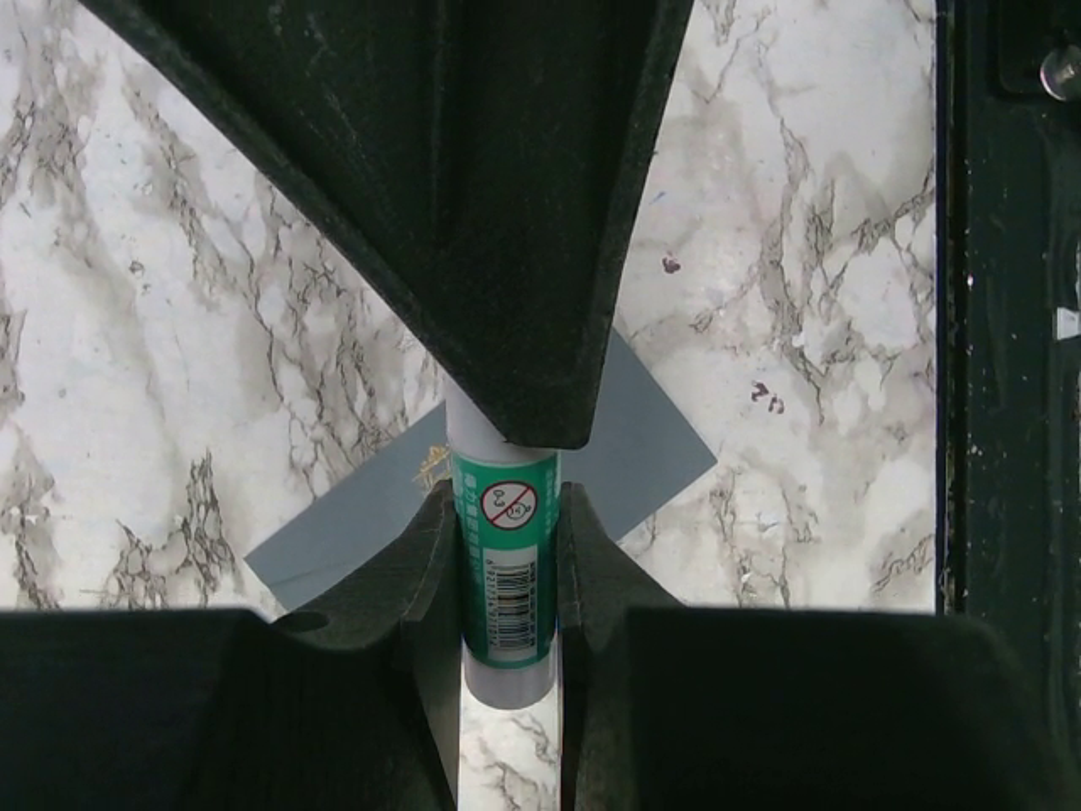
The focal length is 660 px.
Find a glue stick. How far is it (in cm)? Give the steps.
Position in the image: (504, 482)
Endpoints: (465, 545), (553, 539)
Size in the image = sqrt((553 - 465)^2 + (545 - 539)^2) = 88 px
Real size: about 1.4 cm
Distance from the camera = focal length * real size / size in the image = 660 * 1.4 / 88 = 10.5 cm
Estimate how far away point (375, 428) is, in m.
0.34
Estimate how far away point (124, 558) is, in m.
0.34
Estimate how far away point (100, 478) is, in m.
0.34
